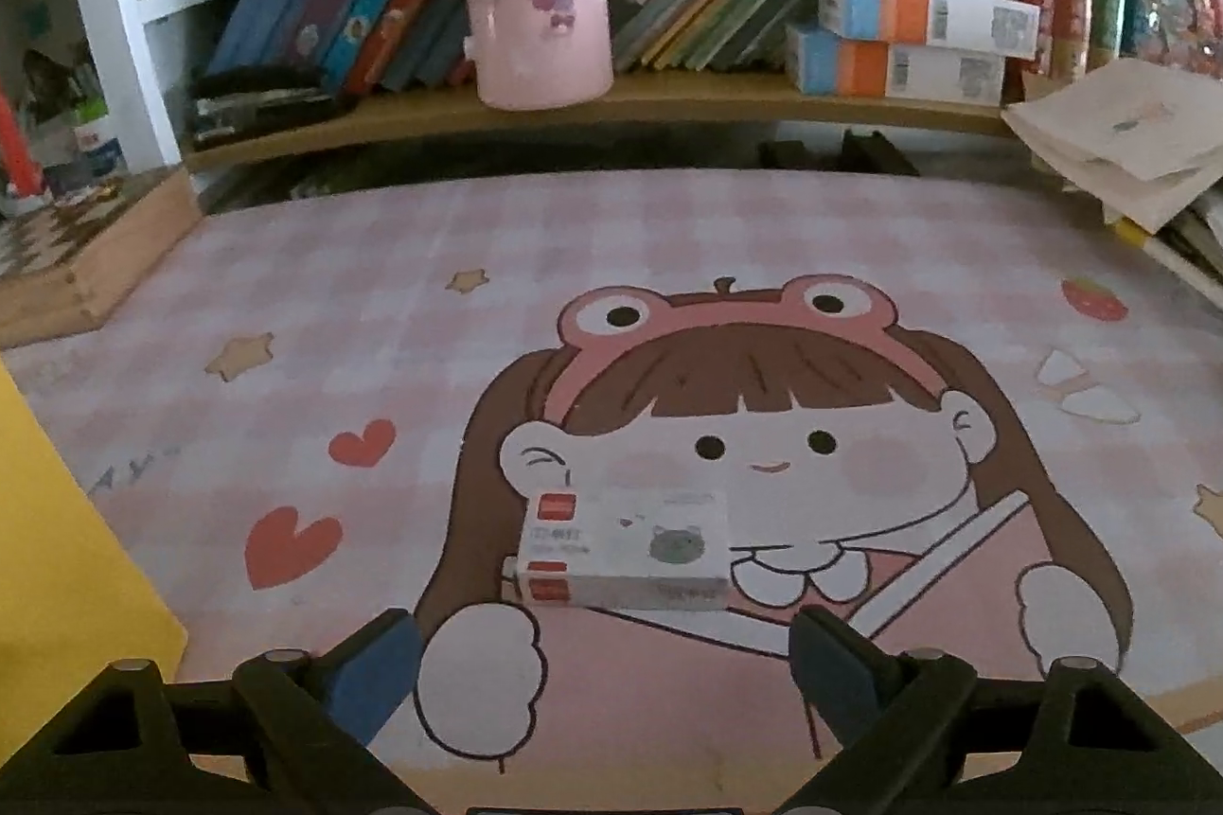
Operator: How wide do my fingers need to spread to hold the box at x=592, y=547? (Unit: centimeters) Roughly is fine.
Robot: Roughly 3 centimetres.
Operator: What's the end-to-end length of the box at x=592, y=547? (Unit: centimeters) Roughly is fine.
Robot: Roughly 5 centimetres.
